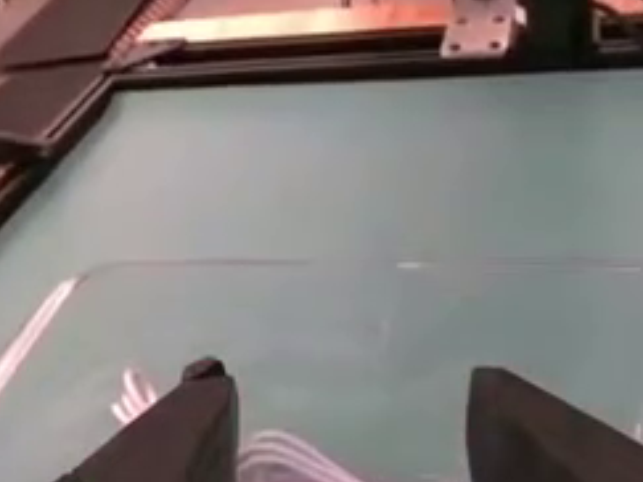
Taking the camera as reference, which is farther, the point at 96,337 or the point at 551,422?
the point at 96,337

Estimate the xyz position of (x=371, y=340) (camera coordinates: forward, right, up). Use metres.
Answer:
(0.443, 0.025, -0.051)

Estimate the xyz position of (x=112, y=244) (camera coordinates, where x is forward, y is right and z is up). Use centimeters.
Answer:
(55.0, -13.6, -0.3)

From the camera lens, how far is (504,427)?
9.1cm

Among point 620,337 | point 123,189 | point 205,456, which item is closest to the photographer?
point 205,456

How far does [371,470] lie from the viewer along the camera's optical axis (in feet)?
1.23

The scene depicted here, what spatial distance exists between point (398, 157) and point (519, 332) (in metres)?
0.19

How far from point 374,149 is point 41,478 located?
316mm

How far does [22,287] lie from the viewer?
20.71 inches

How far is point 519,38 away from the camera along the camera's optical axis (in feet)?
2.15

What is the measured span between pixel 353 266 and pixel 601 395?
15.9 cm

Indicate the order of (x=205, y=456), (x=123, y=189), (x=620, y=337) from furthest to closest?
(x=123, y=189) → (x=620, y=337) → (x=205, y=456)

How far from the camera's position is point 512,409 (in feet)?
0.30

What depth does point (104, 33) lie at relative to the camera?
319.4 cm

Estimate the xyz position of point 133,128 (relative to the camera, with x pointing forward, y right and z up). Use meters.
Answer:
(0.685, -0.152, 0.091)

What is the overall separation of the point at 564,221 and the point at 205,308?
21.2cm

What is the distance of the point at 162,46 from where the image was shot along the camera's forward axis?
0.77 metres

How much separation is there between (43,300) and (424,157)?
263 mm

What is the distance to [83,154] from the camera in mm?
659

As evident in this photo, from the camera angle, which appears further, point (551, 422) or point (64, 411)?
point (64, 411)

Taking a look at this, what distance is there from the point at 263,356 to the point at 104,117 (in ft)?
1.13

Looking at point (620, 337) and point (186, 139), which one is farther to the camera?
point (186, 139)

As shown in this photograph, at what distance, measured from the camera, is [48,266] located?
1.775ft
